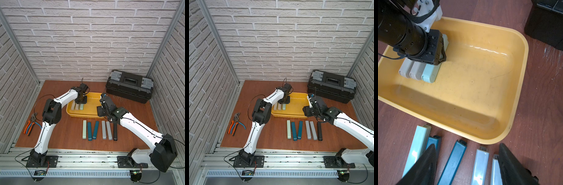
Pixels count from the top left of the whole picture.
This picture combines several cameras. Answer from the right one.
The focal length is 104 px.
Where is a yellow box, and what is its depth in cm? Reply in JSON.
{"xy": [523, 64], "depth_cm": 21.8}
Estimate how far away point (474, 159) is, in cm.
24.8
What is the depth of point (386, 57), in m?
0.280
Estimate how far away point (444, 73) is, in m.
0.313
